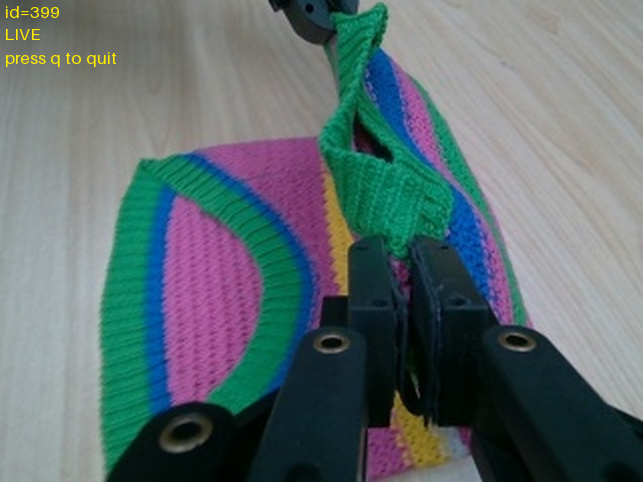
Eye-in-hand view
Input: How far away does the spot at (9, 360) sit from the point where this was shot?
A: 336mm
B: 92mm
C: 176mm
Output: C: 176mm
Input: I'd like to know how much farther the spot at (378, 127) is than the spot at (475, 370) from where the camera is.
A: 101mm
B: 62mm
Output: B: 62mm
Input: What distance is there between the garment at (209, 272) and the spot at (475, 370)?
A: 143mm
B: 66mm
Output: A: 143mm
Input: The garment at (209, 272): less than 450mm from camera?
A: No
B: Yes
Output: B: Yes
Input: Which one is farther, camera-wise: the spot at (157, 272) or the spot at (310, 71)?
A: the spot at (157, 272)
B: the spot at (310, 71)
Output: B: the spot at (310, 71)
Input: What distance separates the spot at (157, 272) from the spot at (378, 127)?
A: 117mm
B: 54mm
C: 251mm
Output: A: 117mm
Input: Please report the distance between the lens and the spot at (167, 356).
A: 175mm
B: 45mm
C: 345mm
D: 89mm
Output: A: 175mm
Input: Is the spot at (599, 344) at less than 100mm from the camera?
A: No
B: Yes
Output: A: No
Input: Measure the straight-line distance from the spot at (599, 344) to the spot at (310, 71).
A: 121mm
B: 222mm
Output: B: 222mm
